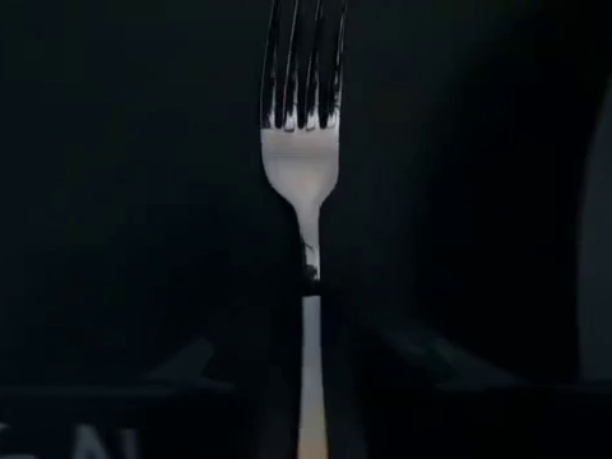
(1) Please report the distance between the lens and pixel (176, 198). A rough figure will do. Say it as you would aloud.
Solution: nine centimetres
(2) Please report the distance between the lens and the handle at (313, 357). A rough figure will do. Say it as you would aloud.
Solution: ten centimetres
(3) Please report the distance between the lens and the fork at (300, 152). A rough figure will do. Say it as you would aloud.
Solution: ten centimetres
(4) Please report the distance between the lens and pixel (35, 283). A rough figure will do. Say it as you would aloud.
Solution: nine centimetres
